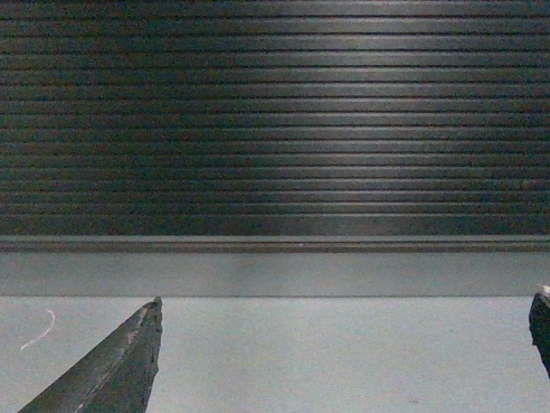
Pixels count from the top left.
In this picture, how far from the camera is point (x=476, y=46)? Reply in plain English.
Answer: 0.609 m, roughly.
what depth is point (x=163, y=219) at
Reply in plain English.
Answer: That's 0.777 m.
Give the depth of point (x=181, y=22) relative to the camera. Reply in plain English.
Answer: Somewhere near 0.618 m.
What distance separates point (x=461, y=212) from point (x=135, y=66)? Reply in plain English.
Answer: Just about 0.558 m.
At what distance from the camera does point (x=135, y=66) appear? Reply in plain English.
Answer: Roughly 0.650 m.
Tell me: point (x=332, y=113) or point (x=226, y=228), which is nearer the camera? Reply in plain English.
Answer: That's point (x=332, y=113).
